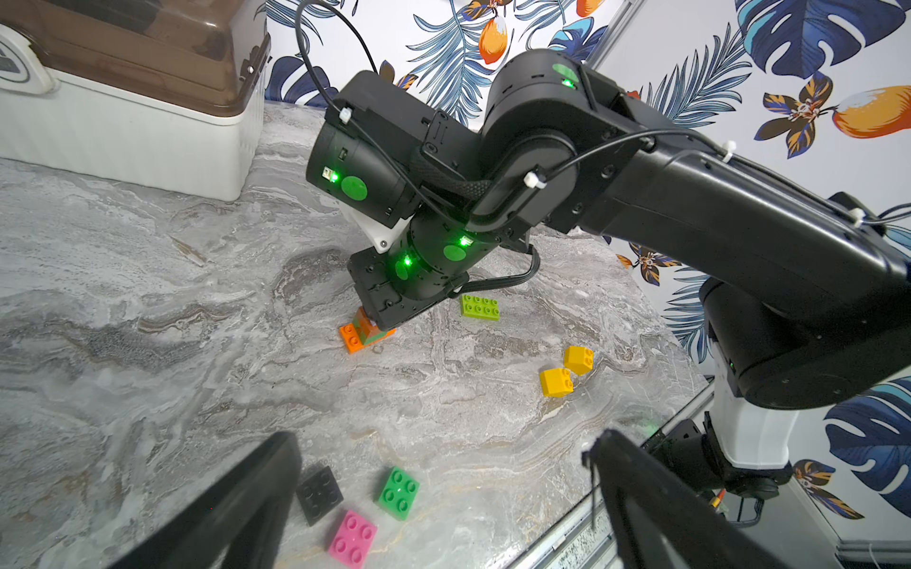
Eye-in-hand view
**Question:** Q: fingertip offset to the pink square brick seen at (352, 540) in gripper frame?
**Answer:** The fingertips need to go 85 millimetres to the left, 240 millimetres down and 88 millimetres forward.

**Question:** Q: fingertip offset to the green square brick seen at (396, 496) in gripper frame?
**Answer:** The fingertips need to go 50 millimetres to the left, 239 millimetres down and 122 millimetres forward.

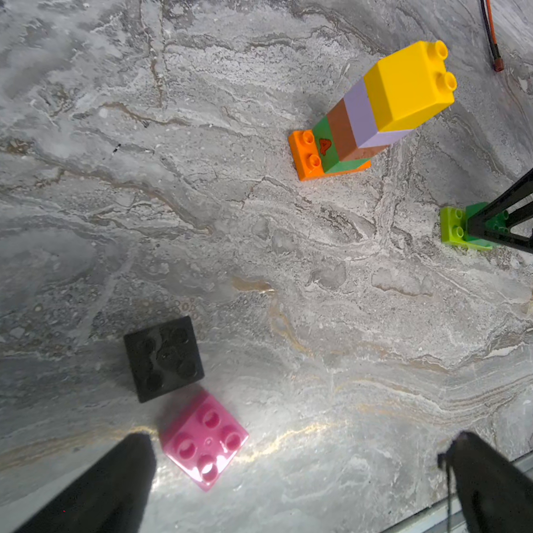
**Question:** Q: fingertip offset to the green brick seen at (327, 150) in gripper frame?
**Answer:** The fingertips need to go 17 millimetres to the right, 57 millimetres up and 169 millimetres forward.

